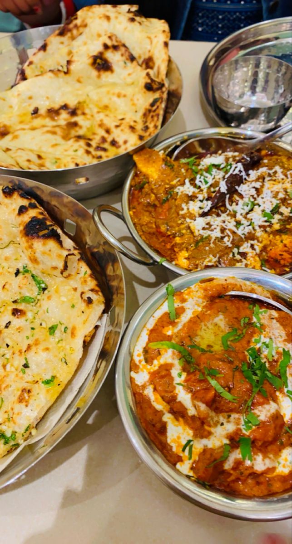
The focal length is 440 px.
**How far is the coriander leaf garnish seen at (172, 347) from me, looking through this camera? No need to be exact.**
~28 cm

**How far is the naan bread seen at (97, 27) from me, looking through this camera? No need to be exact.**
~45 cm

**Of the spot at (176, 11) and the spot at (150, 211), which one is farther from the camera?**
the spot at (176, 11)

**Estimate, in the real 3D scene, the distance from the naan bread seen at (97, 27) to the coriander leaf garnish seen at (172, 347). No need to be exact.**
~35 cm

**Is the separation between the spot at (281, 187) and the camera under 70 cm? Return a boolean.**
true

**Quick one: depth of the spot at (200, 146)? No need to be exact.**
~42 cm

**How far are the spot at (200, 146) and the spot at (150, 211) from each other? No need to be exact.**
~9 cm

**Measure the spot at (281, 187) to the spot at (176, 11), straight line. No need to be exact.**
~38 cm

